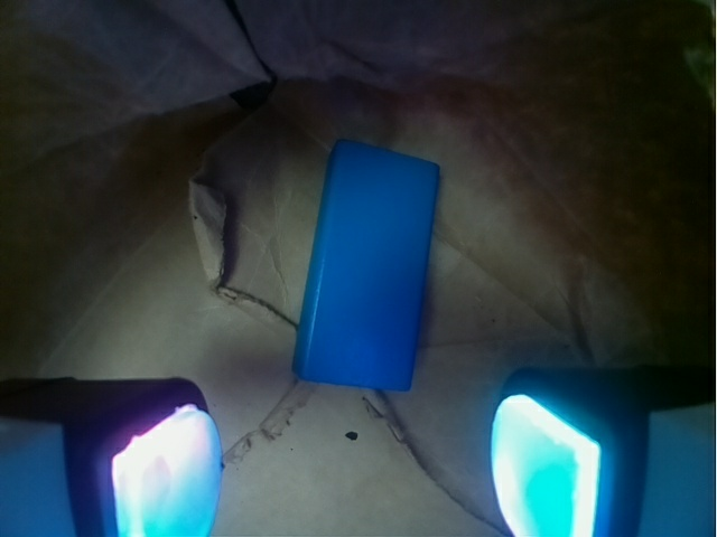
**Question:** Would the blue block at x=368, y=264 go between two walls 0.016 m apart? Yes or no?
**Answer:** no

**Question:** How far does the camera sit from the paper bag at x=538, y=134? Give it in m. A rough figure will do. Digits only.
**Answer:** 0.11

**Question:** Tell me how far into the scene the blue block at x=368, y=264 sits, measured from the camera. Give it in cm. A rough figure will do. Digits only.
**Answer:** 9

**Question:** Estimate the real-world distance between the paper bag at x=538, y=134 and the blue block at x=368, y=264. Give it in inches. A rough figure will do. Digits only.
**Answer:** 3

